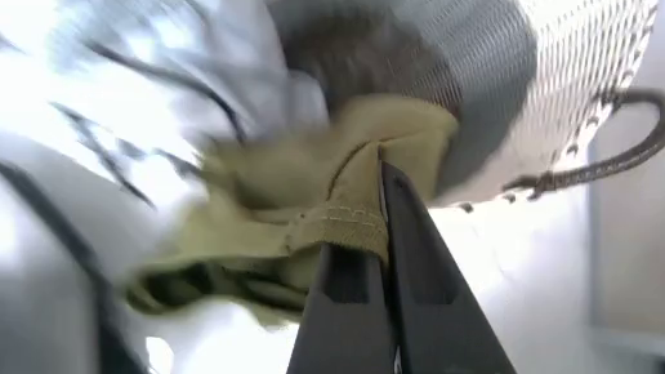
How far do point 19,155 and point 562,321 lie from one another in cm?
101.0

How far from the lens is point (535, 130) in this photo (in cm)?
43.4

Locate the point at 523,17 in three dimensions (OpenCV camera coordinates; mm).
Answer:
(257, -227, 554)

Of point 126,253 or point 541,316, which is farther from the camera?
point 541,316

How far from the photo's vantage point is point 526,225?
2.773 feet

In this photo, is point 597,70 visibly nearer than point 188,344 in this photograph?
Yes

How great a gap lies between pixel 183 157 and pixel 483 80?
0.497 m

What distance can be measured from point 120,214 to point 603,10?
69.9 cm

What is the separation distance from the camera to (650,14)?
40.3 centimetres

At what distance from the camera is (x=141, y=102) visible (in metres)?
0.267

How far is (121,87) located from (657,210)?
92.1 centimetres

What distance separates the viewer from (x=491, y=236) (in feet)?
2.688

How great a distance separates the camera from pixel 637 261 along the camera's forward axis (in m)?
0.800

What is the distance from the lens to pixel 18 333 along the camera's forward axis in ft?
1.304

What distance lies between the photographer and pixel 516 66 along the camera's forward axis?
567 mm

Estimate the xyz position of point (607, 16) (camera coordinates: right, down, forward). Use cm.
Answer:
(30.6, -19.0, 45.6)

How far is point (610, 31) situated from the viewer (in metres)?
0.439

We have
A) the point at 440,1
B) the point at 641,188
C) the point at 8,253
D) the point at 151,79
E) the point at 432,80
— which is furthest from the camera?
the point at 641,188

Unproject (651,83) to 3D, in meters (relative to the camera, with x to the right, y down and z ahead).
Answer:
(0.641, -0.208, 0.823)

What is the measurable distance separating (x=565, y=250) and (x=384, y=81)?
52.6 cm

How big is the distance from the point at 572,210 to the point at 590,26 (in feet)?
1.710

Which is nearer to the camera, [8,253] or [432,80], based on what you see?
[8,253]

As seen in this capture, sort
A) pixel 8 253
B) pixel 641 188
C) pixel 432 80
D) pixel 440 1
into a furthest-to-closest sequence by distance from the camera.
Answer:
pixel 641 188 → pixel 432 80 → pixel 440 1 → pixel 8 253
